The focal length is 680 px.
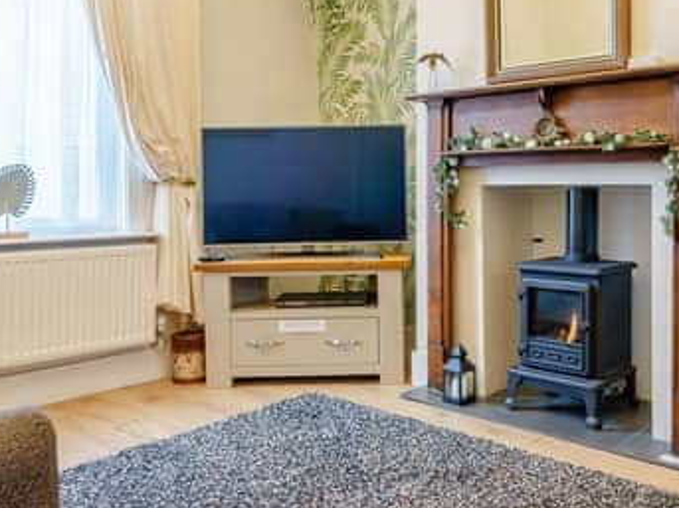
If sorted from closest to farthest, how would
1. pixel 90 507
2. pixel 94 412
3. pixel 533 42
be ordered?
pixel 90 507, pixel 533 42, pixel 94 412

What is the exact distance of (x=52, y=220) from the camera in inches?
132

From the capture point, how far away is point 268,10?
13.2 ft

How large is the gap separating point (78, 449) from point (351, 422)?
1.00 m

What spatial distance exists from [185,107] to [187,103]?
0.09 ft

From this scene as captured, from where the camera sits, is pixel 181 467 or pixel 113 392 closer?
pixel 181 467

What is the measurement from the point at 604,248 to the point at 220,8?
2.46 m

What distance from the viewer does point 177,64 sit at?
353 cm

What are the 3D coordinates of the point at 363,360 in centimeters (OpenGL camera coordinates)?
(13, -52, -343)

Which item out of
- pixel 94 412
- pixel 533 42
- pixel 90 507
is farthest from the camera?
pixel 94 412

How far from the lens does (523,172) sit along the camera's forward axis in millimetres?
2753

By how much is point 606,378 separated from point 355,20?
2.52m

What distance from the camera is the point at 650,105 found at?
2294mm

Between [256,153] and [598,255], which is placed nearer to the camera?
[598,255]

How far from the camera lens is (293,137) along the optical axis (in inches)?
139

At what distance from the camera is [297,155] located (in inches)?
139

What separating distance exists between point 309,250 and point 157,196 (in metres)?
0.80

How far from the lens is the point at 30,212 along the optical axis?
3284 millimetres

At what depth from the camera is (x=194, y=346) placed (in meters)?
3.63

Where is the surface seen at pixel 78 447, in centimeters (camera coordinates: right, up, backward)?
(-95, -71, -278)

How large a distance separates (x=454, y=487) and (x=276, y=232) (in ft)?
5.85

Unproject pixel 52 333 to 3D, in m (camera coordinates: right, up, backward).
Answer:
(-1.22, -0.33, -3.23)
